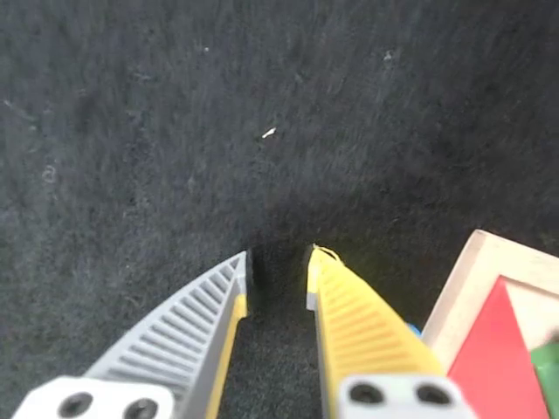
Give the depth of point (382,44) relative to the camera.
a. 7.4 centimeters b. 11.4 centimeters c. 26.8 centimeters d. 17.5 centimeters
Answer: b.
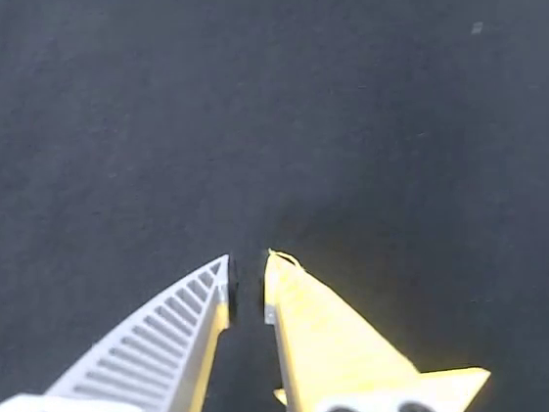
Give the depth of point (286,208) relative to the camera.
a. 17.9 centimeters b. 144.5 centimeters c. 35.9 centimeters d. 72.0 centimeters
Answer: a.
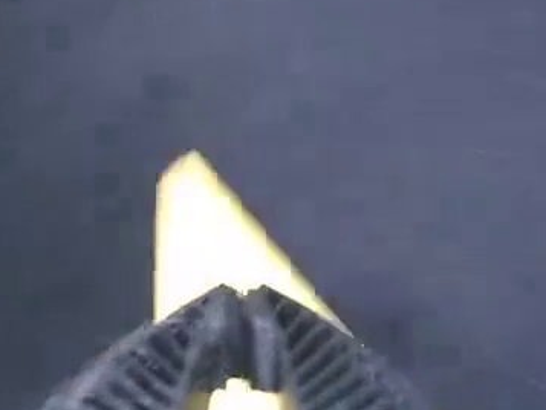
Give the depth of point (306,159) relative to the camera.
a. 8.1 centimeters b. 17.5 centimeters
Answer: b.
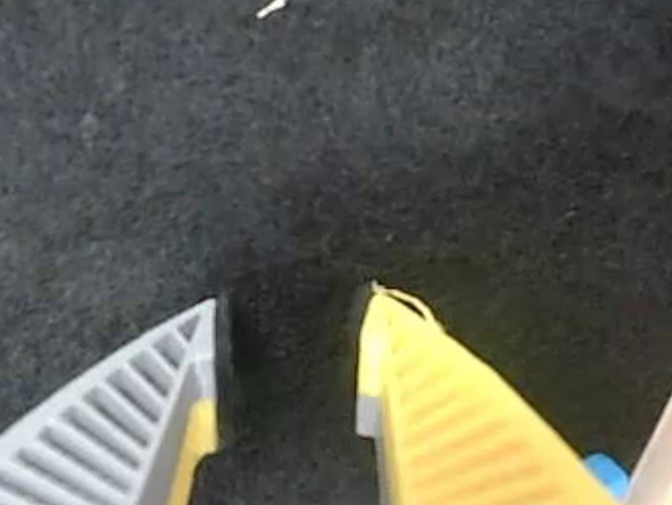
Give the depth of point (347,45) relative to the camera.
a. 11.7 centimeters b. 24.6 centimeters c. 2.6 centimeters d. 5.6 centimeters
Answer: a.
